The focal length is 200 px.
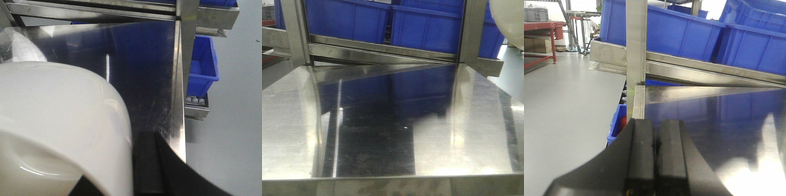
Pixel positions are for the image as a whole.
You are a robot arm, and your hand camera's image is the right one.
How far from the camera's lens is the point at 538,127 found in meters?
1.568

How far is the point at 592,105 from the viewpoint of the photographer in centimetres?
196.7

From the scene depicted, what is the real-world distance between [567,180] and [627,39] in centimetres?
57.6

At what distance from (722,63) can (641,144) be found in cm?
72.5

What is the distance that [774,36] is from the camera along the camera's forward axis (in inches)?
27.31

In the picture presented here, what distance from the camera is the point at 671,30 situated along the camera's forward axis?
729mm

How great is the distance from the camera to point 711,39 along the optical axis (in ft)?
2.474

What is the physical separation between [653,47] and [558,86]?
200.9 centimetres

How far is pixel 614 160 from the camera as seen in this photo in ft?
0.253

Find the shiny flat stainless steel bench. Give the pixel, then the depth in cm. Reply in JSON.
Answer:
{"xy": [708, 123], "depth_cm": 41.2}

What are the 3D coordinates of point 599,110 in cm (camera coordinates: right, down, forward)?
(-48.0, 19.5, 188.5)

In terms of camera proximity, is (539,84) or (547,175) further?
(539,84)

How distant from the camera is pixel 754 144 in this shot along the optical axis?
1.202 ft

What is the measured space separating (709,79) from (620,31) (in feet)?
1.171

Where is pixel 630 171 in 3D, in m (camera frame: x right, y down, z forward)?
(-0.007, 0.030, 0.073)

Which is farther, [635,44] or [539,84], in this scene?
[539,84]

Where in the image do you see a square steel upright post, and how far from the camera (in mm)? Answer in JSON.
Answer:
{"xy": [636, 40], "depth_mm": 607}

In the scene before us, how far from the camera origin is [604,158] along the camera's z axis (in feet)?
0.258

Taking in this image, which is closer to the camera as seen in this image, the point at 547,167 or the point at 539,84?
the point at 547,167
